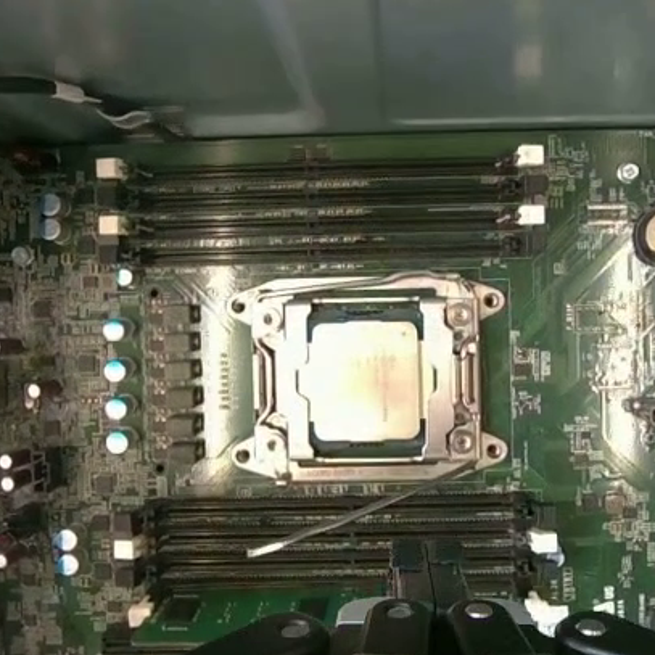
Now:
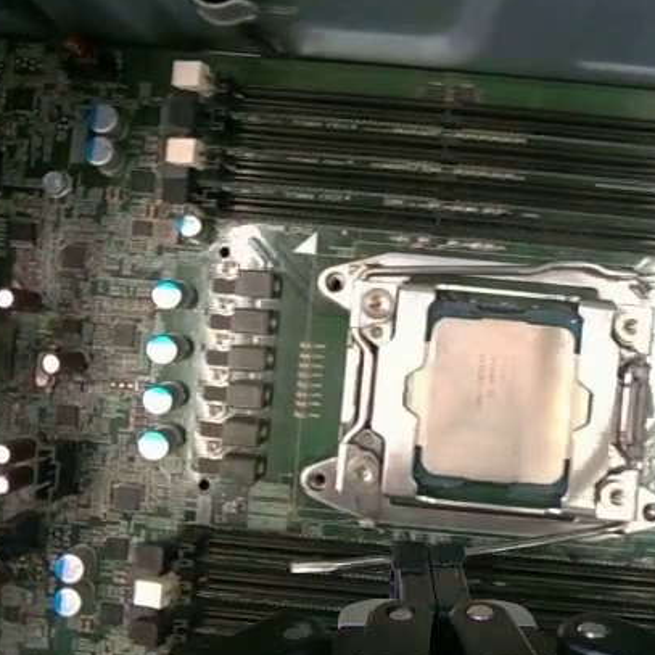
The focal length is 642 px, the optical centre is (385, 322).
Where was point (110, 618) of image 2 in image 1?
[102, 575]
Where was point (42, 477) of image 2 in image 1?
[38, 475]
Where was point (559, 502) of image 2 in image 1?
[420, 451]
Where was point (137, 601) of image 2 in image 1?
[116, 555]
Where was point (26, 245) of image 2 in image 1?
[5, 304]
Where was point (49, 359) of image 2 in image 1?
[32, 388]
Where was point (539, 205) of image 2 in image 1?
[385, 230]
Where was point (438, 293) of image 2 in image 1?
[314, 306]
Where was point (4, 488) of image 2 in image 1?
[10, 486]
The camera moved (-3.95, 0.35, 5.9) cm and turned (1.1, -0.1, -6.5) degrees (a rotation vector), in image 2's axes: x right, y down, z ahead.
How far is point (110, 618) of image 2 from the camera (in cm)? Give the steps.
Same point in image 1: (102, 575)
Lens distortion: small
With the camera's turn undone = (102, 575) rotated by (-1.1, 0.1, 6.5) degrees = (74, 555)
Parallax in y = 555 - 618 = -63 px
Pixels from centre = 555 - 322 = 233 px
Depth = (focal length * move down - pixels from centre * move ahead) / parallax = (642 * 0.35 - 233 * 5.9) / (-63) = (224.7 - 1374.7) / (-63) = -1150 / (-63) = 18.3 cm
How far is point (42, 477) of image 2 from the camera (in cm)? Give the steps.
Same point in image 1: (38, 475)
Lens distortion: small
With the camera's turn undone = (38, 475) rotated by (-1.1, 0.1, 6.5) degrees = (22, 447)
Parallax in y = 447 - 477 = -30 px
Pixels from centre = 447 - 322 = 125 px
Depth = (focal length * move down - pixels from centre * move ahead) / parallax = (642 * 0.35 - 125 * 5.9) / (-30) = (224.7 - 737.5) / (-30) = -512.8 / (-30) = 17.1 cm
